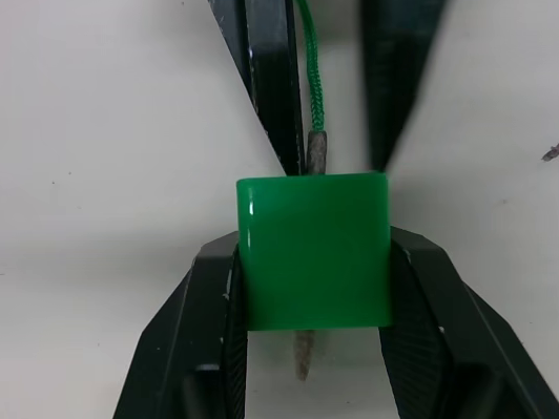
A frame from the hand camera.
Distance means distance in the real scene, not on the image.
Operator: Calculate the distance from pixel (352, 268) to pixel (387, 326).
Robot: 12 millimetres
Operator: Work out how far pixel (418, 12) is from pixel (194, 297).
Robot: 64 millimetres
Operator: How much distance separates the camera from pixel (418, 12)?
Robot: 74 millimetres
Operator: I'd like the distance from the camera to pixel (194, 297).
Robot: 68 millimetres
